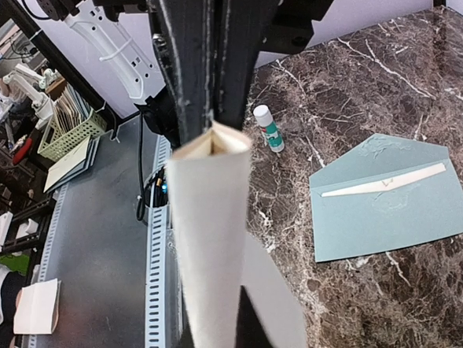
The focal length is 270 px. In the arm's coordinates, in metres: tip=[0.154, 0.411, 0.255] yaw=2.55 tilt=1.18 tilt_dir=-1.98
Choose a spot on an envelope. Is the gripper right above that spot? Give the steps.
Envelope: pixel (391, 194)
Spot straight below the gripper: (305, 327)
Error right in the picture ≈ 0.141 m
Error up in the picture ≈ 0.143 m
Picture right, in the arm's axes = (cos(yaw), sin(yaw)) = (cos(2.55), sin(2.55)) = (-0.830, 0.558)
Picture up, in the arm's axes = (-sin(yaw), cos(yaw)) = (-0.558, -0.830)
Move = error right × picture right + error up × picture up = 0.141 × (-0.830, 0.558) + 0.143 × (-0.558, -0.830) = (-0.197, -0.040) m
Target = tip + move = (0.154, 0.411) + (-0.197, -0.040) = (-0.043, 0.371) m
Distance to move = √((-0.197)² + (-0.040)²) = 0.201 m
Lined up (within 0.02 m)? 0.201 ≥ 0.02, so no
